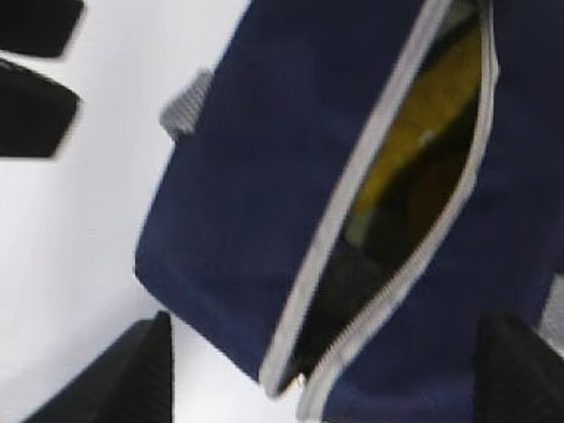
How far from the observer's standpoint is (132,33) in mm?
485

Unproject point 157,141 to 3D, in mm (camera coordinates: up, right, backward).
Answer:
(45, -79, -466)

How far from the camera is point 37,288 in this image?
480 mm

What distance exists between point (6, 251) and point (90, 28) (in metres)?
0.16

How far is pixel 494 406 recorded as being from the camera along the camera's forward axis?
10.5 cm

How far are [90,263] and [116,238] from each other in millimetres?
24

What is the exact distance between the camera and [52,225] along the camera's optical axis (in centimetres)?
48.3

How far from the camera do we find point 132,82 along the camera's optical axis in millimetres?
479

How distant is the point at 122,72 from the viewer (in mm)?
483

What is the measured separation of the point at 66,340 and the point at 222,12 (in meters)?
0.23

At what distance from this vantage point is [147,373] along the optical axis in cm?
10.4

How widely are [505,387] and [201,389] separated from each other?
1.166ft

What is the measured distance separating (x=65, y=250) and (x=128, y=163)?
70 mm

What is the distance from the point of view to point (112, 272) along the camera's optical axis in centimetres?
46.5

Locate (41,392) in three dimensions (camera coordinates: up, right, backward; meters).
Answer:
(-0.115, -0.151, -0.468)

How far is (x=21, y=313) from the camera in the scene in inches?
18.93

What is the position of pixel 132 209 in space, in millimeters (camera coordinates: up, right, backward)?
(1, -95, -466)
